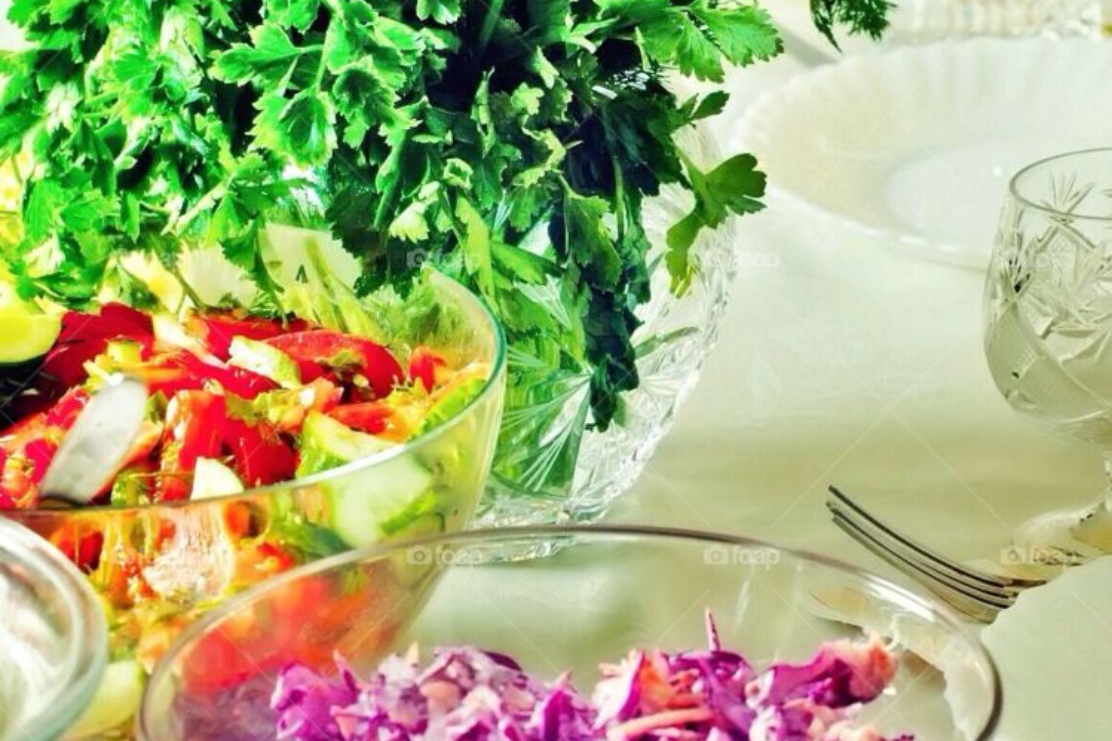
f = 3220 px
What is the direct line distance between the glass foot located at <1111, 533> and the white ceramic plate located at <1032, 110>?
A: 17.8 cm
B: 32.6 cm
B: 32.6 cm
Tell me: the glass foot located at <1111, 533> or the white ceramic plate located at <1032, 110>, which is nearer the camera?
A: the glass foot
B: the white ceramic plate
A: the glass foot
